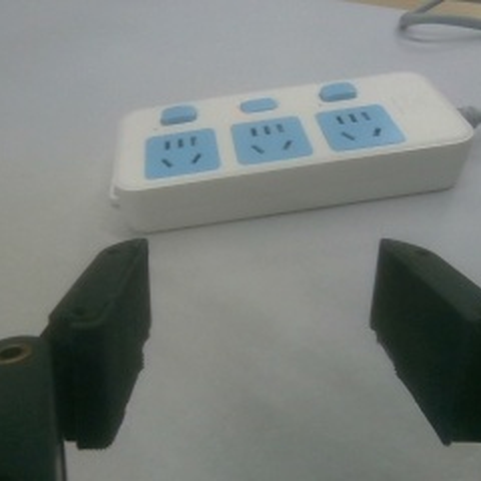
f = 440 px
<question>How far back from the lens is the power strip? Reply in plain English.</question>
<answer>That's 19.9 cm.</answer>
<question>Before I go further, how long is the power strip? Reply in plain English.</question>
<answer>It's about 16.4 cm long.</answer>
